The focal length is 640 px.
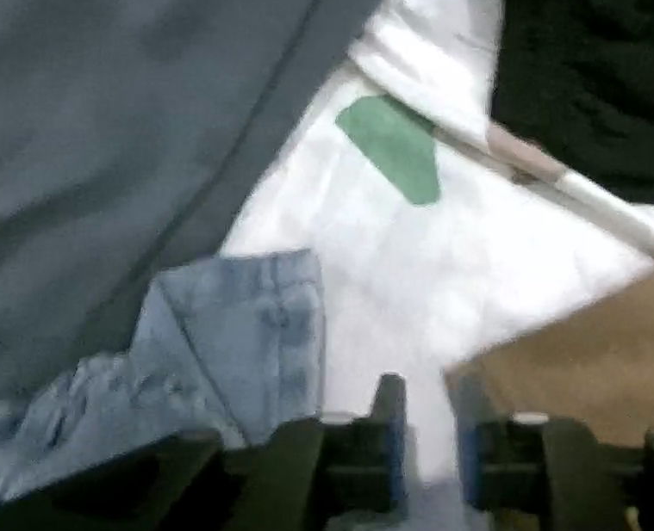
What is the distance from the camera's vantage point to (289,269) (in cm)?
22.4

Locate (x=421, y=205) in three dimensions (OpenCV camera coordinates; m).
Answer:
(0.033, -0.021, 0.222)

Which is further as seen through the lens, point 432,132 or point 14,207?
point 432,132

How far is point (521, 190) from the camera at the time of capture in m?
0.21

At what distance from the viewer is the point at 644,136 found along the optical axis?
7.53 inches

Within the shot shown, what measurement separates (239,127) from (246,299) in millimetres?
60

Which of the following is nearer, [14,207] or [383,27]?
[14,207]

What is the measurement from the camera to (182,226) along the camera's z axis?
229 mm

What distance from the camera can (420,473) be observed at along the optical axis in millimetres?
182

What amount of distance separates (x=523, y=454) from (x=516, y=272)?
0.11 m

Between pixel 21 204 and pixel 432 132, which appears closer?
pixel 21 204

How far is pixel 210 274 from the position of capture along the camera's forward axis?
0.23 metres

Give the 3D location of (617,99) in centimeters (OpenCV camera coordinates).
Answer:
(9.8, -5.6, 19.7)

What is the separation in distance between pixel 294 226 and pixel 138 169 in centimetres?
6.3

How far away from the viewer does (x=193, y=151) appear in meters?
0.22

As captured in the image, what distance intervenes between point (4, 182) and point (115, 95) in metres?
0.04

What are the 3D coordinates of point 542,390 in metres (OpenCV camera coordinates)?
(0.061, 0.037, 0.175)

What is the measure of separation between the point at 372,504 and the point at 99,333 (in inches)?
5.90

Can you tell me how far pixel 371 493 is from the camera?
93 millimetres

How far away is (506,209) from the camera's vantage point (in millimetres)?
208

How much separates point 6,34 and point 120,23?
0.123ft
